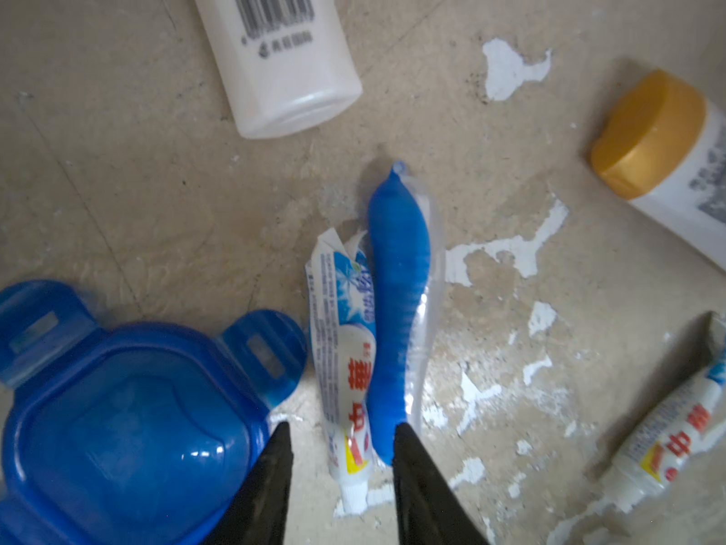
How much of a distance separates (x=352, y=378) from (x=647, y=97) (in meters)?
0.15

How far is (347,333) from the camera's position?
0.359 ft

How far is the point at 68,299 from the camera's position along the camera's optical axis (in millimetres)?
94

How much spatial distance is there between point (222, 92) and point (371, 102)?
5.2 centimetres

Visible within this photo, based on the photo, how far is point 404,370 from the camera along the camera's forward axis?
115 millimetres

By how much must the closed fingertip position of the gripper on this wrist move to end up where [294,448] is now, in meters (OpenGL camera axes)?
(-0.022, -0.019, -0.030)

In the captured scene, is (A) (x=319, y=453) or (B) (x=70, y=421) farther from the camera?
(A) (x=319, y=453)

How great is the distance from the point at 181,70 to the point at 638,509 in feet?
0.95

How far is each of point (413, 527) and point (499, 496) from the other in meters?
0.10

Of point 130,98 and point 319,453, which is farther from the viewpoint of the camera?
point 319,453

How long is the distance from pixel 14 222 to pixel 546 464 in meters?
0.24

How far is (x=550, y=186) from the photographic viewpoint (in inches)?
5.29

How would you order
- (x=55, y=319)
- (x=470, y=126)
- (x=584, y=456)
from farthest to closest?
(x=584, y=456) → (x=470, y=126) → (x=55, y=319)

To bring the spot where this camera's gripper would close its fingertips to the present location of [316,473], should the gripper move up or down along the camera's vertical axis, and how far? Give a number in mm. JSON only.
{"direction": "down", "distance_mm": 30}

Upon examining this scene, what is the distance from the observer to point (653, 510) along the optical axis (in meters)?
0.18

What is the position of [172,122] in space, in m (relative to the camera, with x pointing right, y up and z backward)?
(-0.064, 0.047, -0.097)

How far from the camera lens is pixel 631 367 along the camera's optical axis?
6.34 inches

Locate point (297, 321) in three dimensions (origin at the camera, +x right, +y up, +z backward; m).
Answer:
(-0.026, -0.018, -0.118)

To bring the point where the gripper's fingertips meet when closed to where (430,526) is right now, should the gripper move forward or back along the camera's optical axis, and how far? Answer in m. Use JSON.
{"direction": "back", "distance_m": 0.033}

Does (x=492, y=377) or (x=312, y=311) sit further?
(x=492, y=377)

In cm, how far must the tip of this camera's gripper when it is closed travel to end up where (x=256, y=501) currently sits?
3.6

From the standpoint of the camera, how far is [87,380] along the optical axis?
9.7cm

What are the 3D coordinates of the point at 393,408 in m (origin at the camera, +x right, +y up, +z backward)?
(0.011, -0.048, -0.117)

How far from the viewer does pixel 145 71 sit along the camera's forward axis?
9.3 centimetres

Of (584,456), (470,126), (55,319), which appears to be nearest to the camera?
(55,319)

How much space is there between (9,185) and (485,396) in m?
0.19

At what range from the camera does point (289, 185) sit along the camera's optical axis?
4.29 inches
